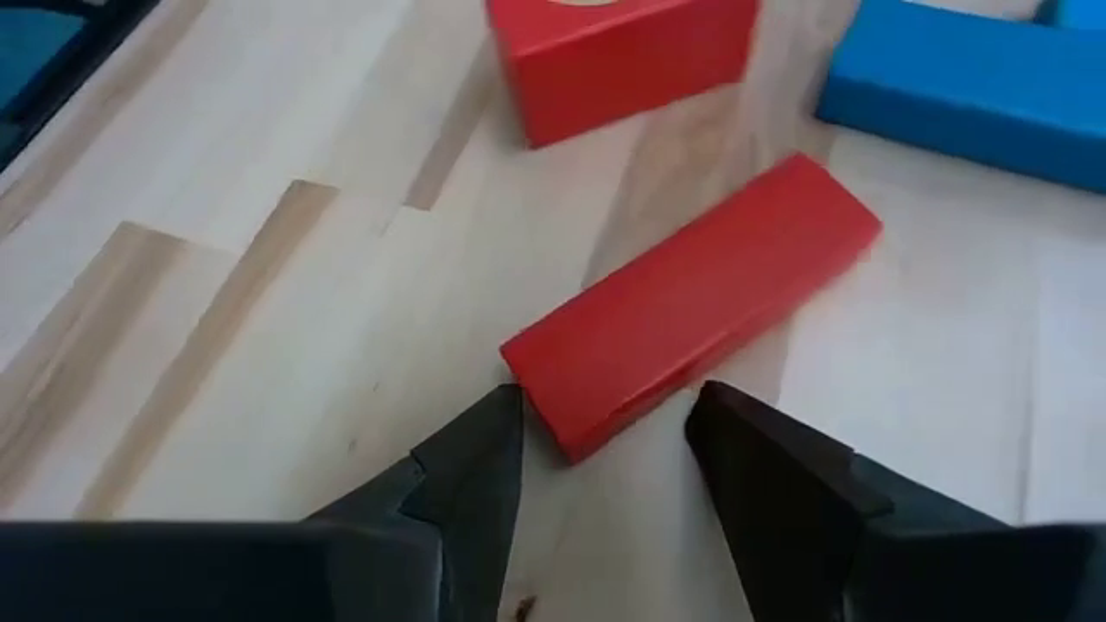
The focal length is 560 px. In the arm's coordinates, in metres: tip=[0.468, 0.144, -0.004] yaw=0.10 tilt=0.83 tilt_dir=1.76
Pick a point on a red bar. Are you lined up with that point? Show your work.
Red bar: at (692, 301)
Going straight down, the gripper lands at: (616, 409)
Gap right in the image ≈ 0.015 m
Gap up in the image ≈ 0.015 m
Image right, in the arm's axes = (cos(yaw), sin(yaw)) = (cos(0.10), sin(0.10)) = (0.995, 0.100)
Image up, in the arm's axes = (-sin(yaw), cos(yaw)) = (-0.100, 0.995)
Move = gap right × image right + gap up × image up = 0.015 × (0.995, 0.100) + 0.015 × (-0.100, 0.995) = (0.013, 0.016) m
New position = tip + move = (0.468, 0.144) + (0.013, 0.016) = (0.481, 0.160) m
Length of the move = √(0.013² + 0.016²) = 0.021 m
Lined up (within 0.02 m)? 0.021 ≥ 0.02, so no
